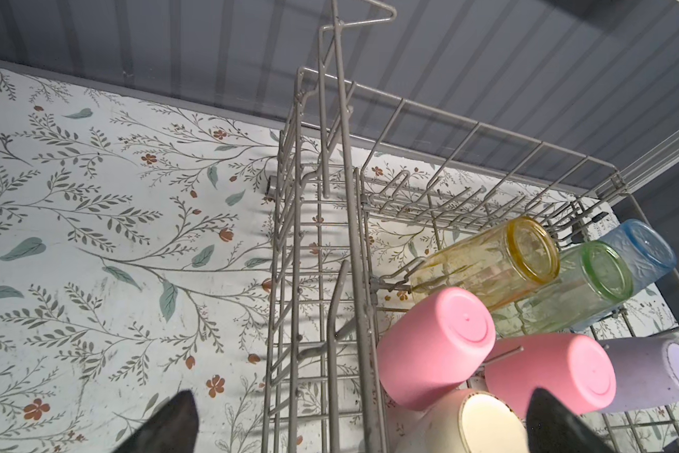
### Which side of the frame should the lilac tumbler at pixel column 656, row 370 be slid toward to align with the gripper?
left

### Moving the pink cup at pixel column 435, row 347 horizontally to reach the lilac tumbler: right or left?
right

